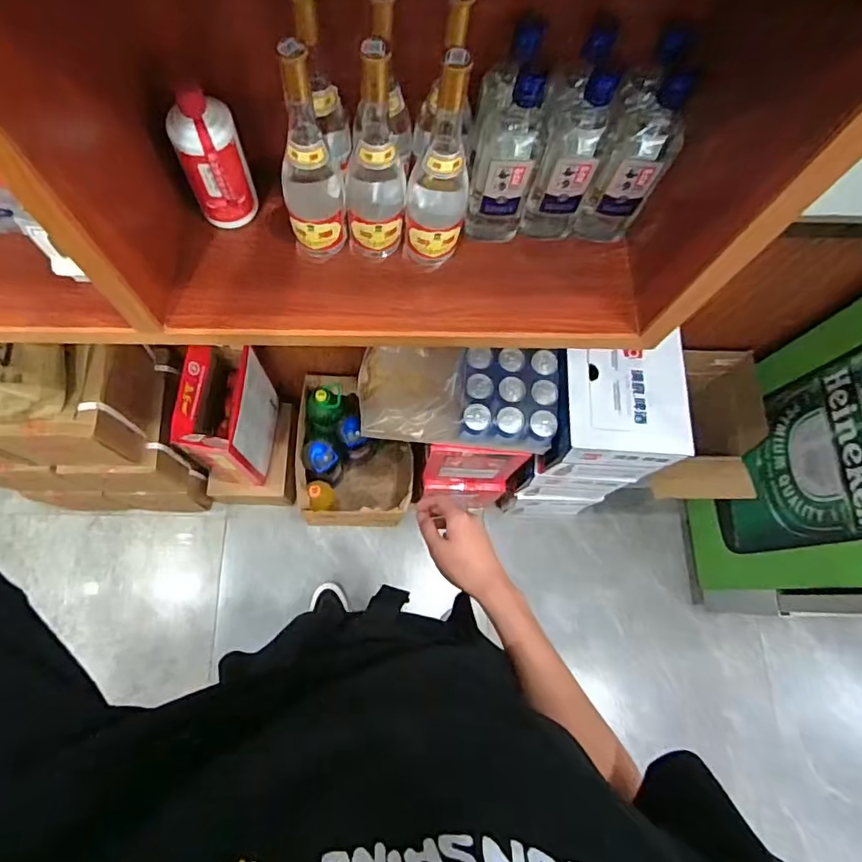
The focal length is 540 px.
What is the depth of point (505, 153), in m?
0.61
